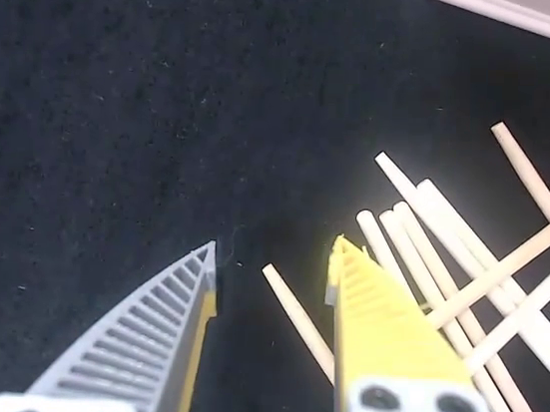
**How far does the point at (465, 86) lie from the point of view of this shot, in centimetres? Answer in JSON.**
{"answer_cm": 16.2}

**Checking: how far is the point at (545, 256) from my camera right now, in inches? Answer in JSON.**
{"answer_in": 6.3}

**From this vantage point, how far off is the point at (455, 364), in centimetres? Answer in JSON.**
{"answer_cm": 8.7}

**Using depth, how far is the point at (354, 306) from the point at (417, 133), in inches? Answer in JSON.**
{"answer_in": 3.2}

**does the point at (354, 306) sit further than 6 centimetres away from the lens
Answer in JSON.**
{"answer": true}

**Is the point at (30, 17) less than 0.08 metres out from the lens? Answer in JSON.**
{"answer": false}

